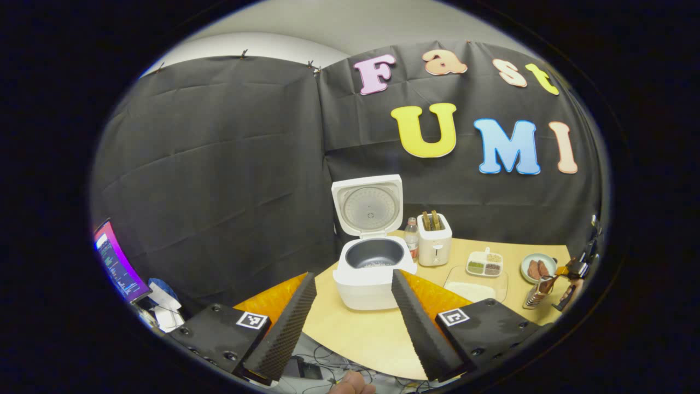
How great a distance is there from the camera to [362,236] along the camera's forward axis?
0.704 metres

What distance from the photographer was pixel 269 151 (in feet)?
2.886

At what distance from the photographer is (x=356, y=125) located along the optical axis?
1030mm

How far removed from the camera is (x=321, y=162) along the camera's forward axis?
1184 mm

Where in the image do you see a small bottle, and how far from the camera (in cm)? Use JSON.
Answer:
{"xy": [412, 238], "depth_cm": 67.2}

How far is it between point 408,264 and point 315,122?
1.159m

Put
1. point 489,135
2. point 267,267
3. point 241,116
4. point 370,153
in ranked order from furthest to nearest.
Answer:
point 370,153 → point 267,267 → point 241,116 → point 489,135

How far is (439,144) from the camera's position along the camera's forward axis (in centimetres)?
77.1

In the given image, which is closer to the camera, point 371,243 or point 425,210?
point 371,243

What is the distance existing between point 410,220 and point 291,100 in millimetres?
1109

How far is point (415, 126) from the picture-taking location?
2.660 feet

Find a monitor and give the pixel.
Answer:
(115, 261)

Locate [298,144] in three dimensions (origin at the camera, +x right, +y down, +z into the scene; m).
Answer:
(-0.331, -0.399, 1.036)

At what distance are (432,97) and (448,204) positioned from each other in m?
0.669

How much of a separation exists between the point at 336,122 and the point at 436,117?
67.9 centimetres

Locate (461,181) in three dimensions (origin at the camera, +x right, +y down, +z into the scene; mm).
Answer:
(573, -100, 767)

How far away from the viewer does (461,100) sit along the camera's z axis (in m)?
0.609

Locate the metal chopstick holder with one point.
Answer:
(537, 294)

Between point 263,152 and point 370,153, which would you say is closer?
point 263,152

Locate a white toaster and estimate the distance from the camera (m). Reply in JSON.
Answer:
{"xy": [435, 242], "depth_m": 0.603}

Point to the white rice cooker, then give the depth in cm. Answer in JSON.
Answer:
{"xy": [366, 287], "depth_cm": 42.5}

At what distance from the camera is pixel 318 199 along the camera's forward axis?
1.160 meters
